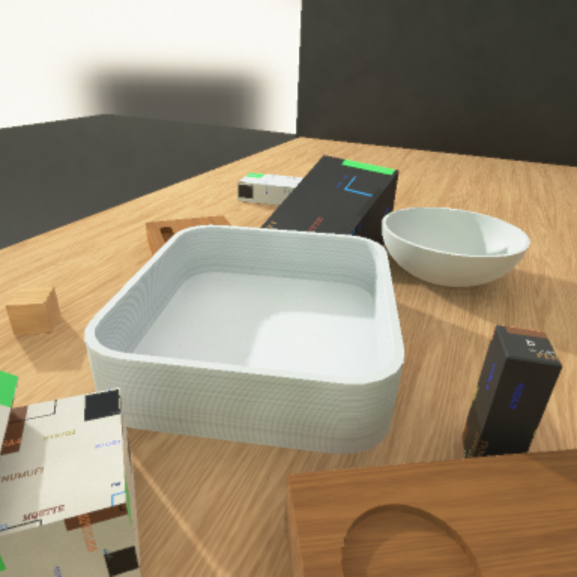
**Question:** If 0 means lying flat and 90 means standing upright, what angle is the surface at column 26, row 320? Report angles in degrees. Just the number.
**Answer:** 90

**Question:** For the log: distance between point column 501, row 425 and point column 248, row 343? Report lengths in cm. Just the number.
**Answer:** 15.9

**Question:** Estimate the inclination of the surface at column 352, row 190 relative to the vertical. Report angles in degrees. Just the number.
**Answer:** 59

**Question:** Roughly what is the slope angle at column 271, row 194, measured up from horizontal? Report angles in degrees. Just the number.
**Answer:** 90

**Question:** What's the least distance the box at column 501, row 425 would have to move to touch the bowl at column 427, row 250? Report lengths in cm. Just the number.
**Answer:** 14.5

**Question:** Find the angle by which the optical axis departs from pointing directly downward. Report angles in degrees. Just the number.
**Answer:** 62

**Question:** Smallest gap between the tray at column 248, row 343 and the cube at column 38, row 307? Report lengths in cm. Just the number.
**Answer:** 6.0

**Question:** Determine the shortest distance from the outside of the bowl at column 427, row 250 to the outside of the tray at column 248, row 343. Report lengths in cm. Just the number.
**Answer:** 2.4

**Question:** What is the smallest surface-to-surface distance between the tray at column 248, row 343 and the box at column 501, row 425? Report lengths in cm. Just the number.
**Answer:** 3.7

